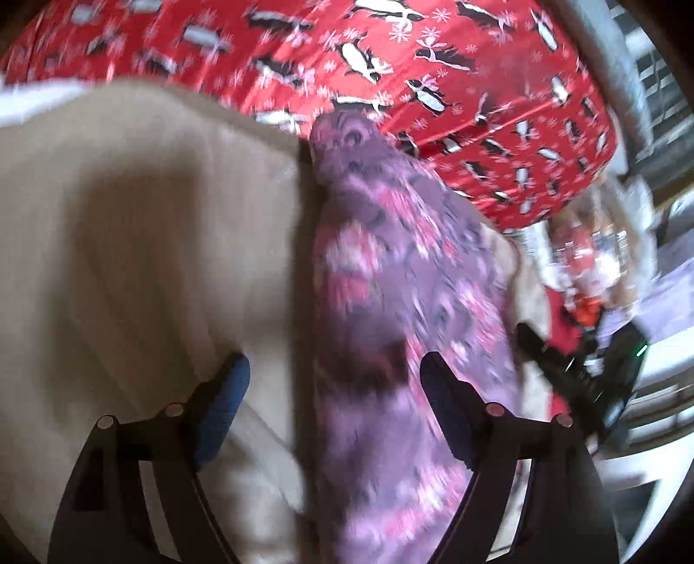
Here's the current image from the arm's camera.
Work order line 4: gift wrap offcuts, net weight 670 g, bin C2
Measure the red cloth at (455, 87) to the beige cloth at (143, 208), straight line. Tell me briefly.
Around 28.2 cm, point to point.

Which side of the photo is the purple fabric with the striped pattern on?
The purple fabric has a floral pattern, not stripes, and it's around the middle, a bit right of centre.

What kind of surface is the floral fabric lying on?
Beige, cloth-like surface

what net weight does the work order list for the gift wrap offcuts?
670 g

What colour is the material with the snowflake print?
It's red.

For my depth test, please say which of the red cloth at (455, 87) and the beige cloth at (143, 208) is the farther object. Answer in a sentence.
I think the red cloth.

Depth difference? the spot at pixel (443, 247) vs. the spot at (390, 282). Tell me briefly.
Roughly 3.8 cm farther from the camera.

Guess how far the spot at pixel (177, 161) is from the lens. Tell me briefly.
11.8 cm from the camera.

